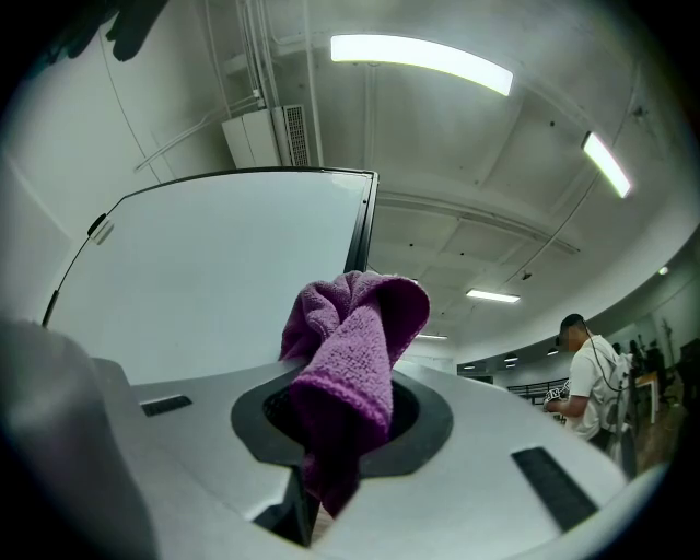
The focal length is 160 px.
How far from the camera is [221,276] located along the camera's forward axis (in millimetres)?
160

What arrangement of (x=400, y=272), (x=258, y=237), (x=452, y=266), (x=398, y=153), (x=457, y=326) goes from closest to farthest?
(x=258, y=237)
(x=398, y=153)
(x=452, y=266)
(x=400, y=272)
(x=457, y=326)

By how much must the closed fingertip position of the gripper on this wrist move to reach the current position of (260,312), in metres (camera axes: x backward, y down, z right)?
(-0.033, -0.020, -0.072)

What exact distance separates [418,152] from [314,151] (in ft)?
3.653

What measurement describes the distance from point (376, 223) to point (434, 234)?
994 millimetres

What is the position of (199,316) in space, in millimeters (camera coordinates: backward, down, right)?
(-135, 42, -152)

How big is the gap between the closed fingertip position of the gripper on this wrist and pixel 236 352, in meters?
0.090

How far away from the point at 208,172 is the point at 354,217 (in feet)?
6.379

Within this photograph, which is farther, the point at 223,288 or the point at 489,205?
the point at 489,205

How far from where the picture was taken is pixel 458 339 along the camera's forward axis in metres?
4.801

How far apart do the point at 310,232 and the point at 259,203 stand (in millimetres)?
113

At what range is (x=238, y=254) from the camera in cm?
17.6

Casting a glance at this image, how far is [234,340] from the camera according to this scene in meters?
0.125

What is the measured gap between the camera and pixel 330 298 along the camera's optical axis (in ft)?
0.336

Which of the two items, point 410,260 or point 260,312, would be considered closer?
point 260,312

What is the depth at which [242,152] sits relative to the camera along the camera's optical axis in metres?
1.201

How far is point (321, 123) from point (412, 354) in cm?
610.6

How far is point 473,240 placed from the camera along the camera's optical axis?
7.835ft

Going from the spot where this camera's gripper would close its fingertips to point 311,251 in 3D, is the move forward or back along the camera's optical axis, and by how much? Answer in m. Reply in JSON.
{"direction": "forward", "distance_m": 0.070}

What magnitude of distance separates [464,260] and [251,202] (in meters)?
3.612

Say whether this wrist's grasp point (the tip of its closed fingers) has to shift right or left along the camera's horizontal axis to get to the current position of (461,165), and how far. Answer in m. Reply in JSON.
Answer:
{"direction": "right", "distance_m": 1.298}

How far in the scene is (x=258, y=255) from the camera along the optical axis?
17.5 cm

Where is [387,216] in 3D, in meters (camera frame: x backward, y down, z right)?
(-2.412, -0.925, 0.619)

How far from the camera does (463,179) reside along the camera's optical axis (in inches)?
61.93

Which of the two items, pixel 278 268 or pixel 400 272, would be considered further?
pixel 400 272

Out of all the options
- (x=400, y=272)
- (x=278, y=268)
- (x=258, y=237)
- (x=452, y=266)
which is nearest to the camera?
(x=278, y=268)

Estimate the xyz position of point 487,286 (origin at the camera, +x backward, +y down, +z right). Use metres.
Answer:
(-3.210, 0.230, 3.293)
